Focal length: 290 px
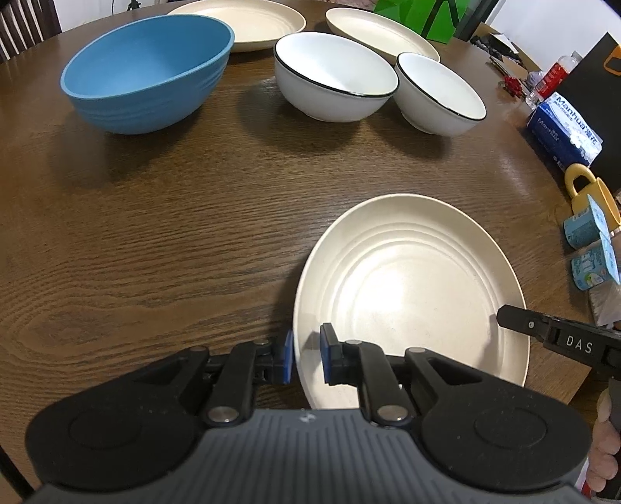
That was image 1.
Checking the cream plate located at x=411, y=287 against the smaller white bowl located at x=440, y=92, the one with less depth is the cream plate.
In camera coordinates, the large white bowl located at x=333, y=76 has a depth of 0.263 meters.
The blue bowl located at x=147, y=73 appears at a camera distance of 0.215 meters.
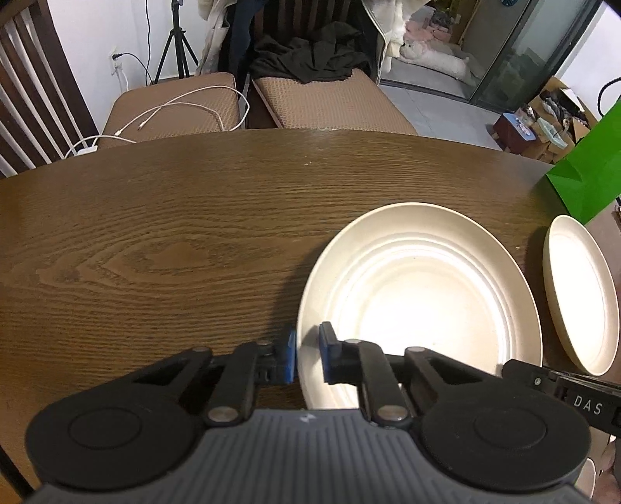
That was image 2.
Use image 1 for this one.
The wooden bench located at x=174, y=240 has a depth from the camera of 0.185 meters.
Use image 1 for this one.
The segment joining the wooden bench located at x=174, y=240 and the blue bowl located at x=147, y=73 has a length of 0.190 meters.
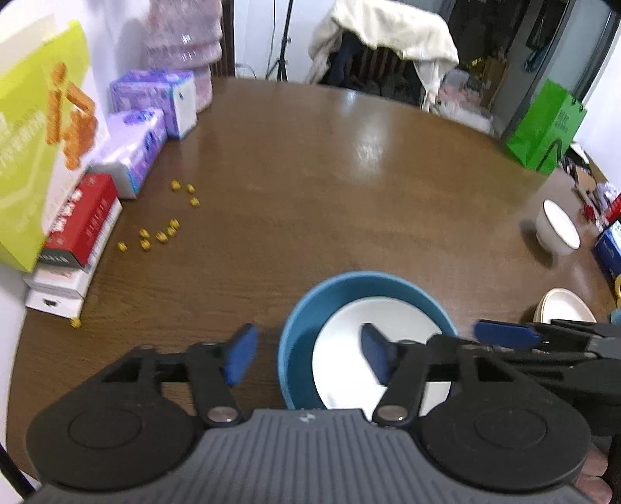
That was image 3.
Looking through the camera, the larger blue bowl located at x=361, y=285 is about 0.238 meters away.
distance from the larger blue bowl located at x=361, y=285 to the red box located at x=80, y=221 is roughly 0.286 meters
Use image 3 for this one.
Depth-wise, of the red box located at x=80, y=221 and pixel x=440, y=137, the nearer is the red box located at x=80, y=221.
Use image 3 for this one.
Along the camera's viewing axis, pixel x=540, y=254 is 0.423 meters out.
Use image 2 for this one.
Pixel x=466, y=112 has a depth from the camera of 1.755 meters.
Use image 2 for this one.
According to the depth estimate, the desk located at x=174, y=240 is 0.193 meters from the camera.
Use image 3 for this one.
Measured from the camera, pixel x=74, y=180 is 0.243 meters away.
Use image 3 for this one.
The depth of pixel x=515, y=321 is 0.326 meters.
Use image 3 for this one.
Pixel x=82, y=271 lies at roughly 0.237 meters from the camera.
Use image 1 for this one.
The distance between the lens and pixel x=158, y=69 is 0.218 meters.
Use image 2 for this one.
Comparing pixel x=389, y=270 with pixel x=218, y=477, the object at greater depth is pixel x=389, y=270.
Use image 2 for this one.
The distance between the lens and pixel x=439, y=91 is 1.802 meters.
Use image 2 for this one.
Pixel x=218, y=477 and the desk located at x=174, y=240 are 0.180 meters apart.
